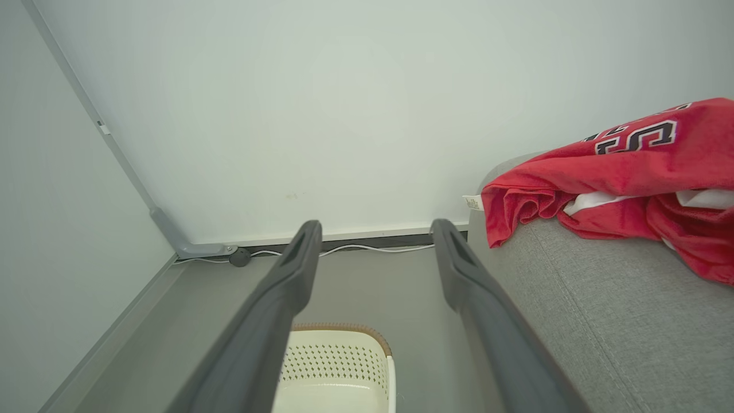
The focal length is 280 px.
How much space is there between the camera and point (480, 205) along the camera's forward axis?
39.3 cm

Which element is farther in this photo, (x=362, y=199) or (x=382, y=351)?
(x=362, y=199)

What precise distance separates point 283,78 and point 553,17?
510 mm

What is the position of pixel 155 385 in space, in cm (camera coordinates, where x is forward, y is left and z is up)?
(56.3, 43.4, -37.0)

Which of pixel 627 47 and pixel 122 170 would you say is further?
pixel 122 170

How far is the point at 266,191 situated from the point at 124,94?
380mm

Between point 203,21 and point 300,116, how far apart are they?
0.248 m

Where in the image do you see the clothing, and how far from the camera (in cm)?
[619, 171], 24.6 cm

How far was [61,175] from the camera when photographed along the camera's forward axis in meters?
0.562

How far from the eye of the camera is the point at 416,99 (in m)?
0.584

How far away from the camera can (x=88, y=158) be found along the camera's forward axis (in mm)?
617

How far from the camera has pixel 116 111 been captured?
2.114ft

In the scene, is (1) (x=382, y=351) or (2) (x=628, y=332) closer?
(2) (x=628, y=332)

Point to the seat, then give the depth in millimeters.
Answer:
(619,320), 215 millimeters

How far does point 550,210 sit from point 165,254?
3.006 feet

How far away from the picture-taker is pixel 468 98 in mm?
572

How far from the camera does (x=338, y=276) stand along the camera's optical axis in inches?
28.88

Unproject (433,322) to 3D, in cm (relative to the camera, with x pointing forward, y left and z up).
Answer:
(57.6, -13.6, -23.9)

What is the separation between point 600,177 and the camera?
0.256 meters
